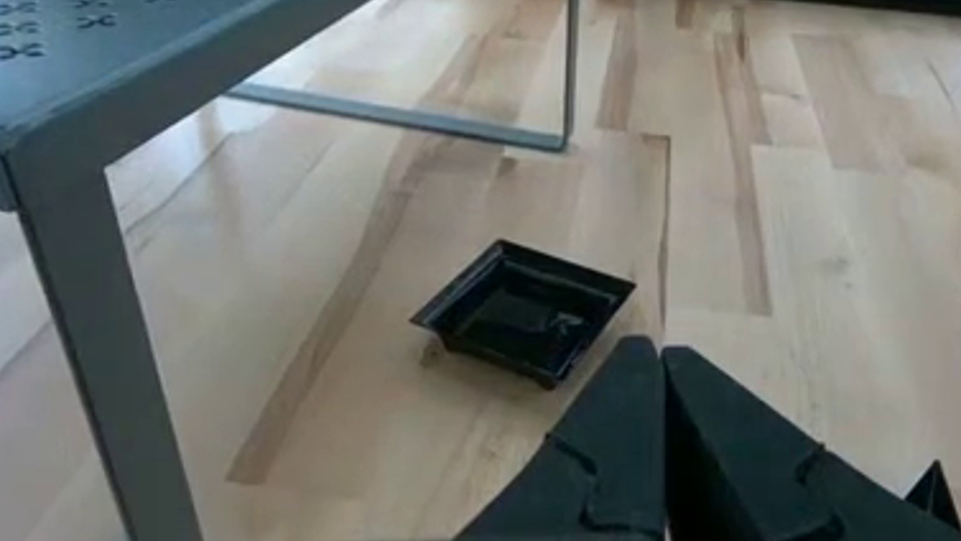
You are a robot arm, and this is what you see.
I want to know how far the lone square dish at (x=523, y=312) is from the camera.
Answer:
32 cm
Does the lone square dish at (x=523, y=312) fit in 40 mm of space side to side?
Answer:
no
